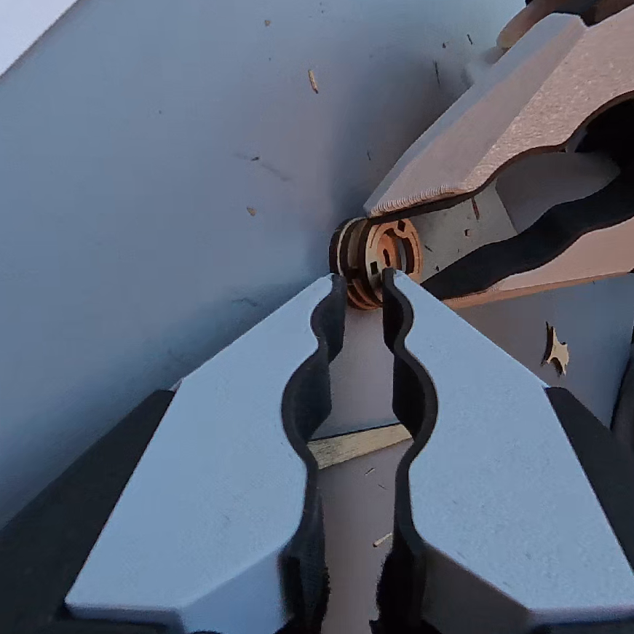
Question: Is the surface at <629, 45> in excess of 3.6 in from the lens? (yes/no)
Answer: yes

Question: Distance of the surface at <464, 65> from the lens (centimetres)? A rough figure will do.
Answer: 22 cm

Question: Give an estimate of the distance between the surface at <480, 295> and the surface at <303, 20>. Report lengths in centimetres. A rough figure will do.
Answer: 9 cm

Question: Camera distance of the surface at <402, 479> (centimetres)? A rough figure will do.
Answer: 8 cm

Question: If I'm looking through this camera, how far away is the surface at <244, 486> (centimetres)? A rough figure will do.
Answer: 8 cm

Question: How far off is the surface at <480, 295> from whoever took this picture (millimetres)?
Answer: 154 mm

